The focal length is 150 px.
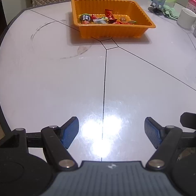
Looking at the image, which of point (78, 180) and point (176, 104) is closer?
point (78, 180)

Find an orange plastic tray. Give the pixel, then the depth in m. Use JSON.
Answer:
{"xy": [136, 7], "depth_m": 0.529}

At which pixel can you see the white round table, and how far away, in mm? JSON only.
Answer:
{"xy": [54, 79], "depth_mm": 379}

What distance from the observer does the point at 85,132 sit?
0.320 metres

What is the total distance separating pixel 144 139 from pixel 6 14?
1.605 meters

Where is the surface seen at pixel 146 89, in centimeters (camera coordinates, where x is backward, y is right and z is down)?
(-39.4, 13.0, -2.2)

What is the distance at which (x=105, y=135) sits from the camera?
0.321 m

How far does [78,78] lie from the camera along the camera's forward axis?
15.33 inches

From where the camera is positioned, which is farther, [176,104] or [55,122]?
[176,104]

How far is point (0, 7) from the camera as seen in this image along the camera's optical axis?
6.218 ft

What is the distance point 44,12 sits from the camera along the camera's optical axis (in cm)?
55.0

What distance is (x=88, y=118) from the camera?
0.338 meters

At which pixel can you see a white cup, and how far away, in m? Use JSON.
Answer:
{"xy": [187, 17], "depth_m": 0.553}

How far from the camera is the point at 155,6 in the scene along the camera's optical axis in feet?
2.015

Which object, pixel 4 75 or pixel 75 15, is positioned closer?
pixel 4 75

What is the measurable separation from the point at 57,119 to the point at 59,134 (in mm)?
232

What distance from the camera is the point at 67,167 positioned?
0.062m

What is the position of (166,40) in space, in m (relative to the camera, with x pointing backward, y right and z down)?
(-0.529, 0.270, -0.223)

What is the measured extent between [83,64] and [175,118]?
0.288 meters

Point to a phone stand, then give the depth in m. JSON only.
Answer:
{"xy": [157, 4], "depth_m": 0.606}

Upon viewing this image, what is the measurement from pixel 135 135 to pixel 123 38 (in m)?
0.341
